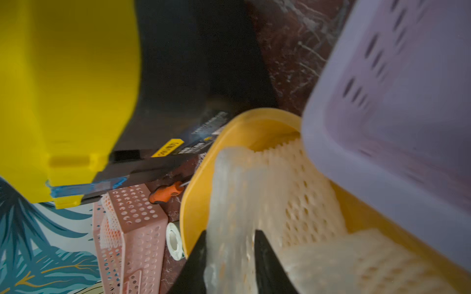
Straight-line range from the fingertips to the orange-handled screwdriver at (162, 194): 23.7 cm.
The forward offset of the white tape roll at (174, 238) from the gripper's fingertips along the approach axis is 11.4 cm.
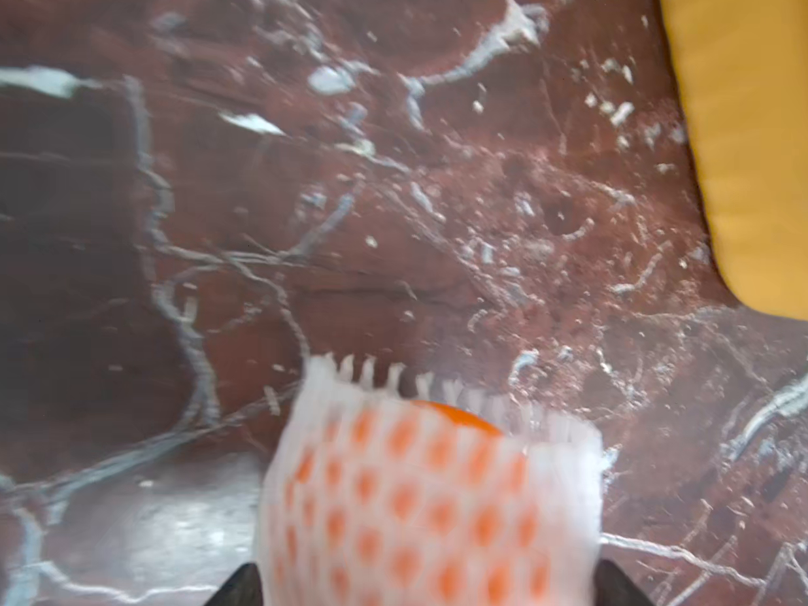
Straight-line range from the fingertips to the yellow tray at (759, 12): 18.8 cm.
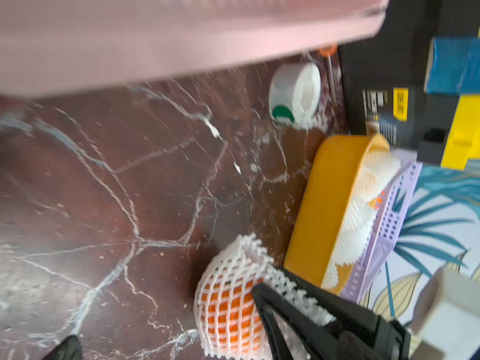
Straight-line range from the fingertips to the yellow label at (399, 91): 37.1 cm.
